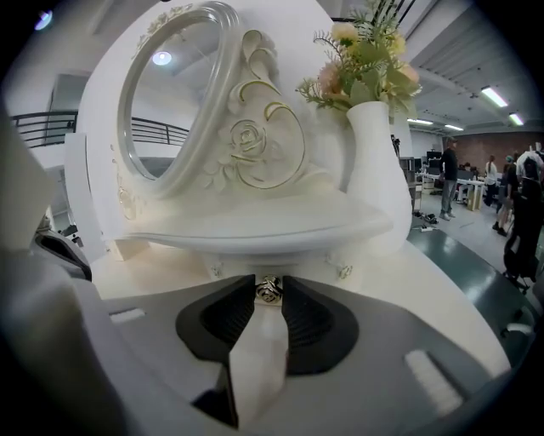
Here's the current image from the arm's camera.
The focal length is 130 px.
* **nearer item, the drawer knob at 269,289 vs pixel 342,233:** Pixel 342,233
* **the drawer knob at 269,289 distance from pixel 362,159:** 19.0cm
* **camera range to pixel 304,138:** 17.4cm
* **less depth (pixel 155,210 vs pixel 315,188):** Pixel 315,188
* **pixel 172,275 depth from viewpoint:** 20.5cm
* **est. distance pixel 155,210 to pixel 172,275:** 21.3cm
